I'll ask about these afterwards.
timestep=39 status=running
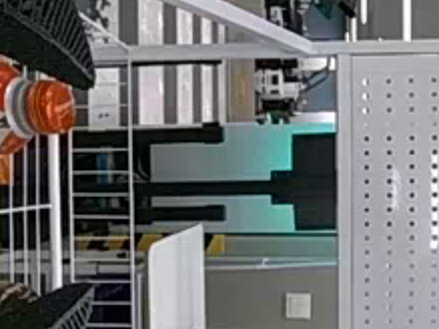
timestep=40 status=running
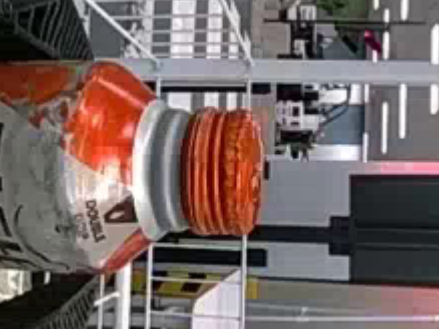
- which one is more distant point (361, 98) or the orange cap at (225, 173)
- My answer is point (361, 98).
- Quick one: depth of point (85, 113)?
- Roughly 11.5 cm.
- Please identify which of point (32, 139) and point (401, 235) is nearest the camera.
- Point (32, 139).
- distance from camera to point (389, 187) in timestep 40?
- Roughly 124.3 cm.
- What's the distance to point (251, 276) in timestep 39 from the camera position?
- 214.6 cm, roughly.
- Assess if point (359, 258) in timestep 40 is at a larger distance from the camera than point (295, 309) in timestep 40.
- no
